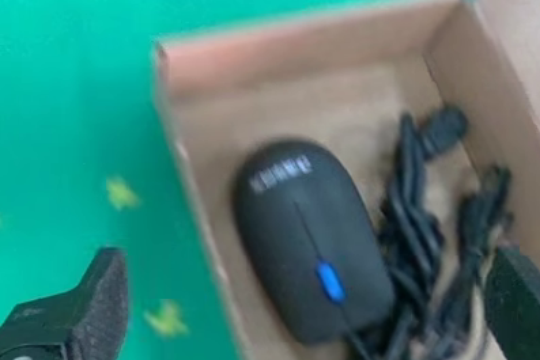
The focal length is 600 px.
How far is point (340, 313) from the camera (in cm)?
29.7
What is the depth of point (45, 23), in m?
0.328
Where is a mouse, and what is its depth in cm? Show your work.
Position in the image: (310, 241)
Opposite edges: (268, 146), (351, 334)
Apparent span = sqrt((351 - 268)^2 + (334 - 146)^2) = 206 px
Actual span: about 10.7 cm
Distance from the camera = focal length * actual span / apparent span = 600 * 10.7 / 206 = 31.2 cm
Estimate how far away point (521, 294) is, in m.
0.130
